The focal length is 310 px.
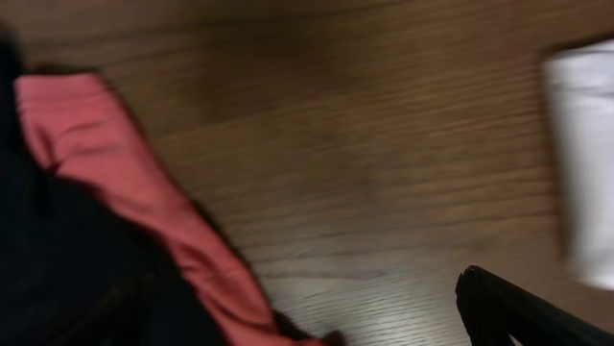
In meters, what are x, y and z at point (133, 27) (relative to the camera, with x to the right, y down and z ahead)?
(-0.129, -0.107, 0.226)

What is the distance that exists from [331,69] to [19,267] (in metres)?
0.27

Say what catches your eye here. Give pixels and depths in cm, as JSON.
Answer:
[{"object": "orange-red shirt", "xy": [126, 183], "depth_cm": 22.3}, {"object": "white shirt", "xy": [585, 144], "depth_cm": 23.0}]

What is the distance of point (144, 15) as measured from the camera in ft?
0.74

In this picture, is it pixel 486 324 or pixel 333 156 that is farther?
pixel 333 156

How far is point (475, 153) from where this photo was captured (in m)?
0.23

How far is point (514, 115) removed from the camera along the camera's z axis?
22.9cm

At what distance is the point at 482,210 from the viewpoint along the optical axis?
0.23 metres

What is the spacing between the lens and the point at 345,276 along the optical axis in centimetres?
23.7

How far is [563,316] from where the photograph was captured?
2.68 inches

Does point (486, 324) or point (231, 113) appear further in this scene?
point (231, 113)

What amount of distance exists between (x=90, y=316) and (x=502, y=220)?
0.839 ft

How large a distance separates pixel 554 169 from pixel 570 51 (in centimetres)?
8.7

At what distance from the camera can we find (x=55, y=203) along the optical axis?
218 millimetres

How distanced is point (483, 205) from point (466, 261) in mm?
45

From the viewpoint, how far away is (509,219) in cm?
23.4

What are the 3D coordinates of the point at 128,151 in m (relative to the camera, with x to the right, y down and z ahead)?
(-0.130, -0.016, 0.222)
